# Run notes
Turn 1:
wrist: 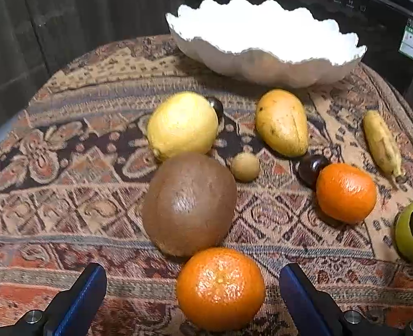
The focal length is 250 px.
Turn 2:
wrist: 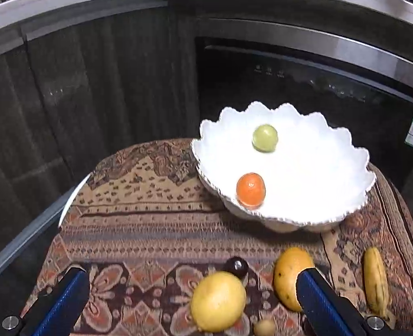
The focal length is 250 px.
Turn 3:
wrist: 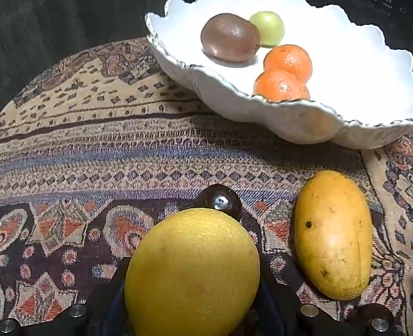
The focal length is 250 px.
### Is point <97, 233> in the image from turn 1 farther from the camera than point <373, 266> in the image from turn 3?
Yes

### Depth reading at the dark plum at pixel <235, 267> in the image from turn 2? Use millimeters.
Around 265 mm

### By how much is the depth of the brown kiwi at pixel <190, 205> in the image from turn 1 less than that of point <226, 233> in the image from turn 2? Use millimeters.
196 mm

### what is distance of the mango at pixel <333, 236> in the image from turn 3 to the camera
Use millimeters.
Around 113 mm

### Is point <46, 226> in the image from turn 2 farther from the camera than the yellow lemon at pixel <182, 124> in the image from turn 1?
Yes

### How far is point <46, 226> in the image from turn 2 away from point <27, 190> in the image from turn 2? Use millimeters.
Around 94 mm

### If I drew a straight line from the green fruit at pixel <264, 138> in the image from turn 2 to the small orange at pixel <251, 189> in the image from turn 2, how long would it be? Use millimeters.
Around 136 mm

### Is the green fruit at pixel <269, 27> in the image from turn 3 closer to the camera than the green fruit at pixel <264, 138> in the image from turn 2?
Yes

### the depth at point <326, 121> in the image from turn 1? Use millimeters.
Around 254 mm

